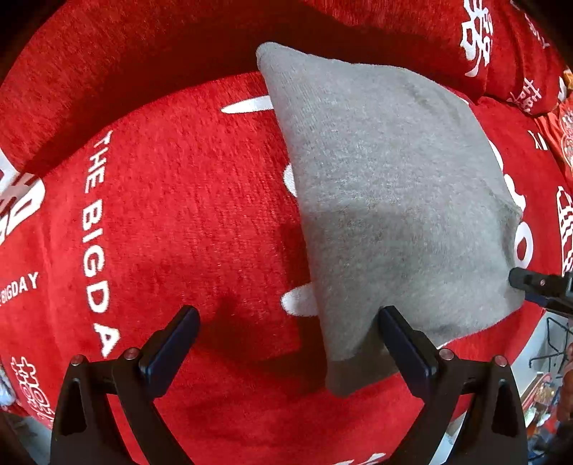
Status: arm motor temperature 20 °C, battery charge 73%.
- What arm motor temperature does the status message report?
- 20 °C
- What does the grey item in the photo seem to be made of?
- It seems to be made of soft fabric.
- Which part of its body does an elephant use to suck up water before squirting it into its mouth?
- An elephant uses its trunk.
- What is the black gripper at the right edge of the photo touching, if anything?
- The grey folded cloth
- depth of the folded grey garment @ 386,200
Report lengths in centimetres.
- 11.3 cm
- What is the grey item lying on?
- The grey item is lying on a red fabric with white printed lettering and shapes.
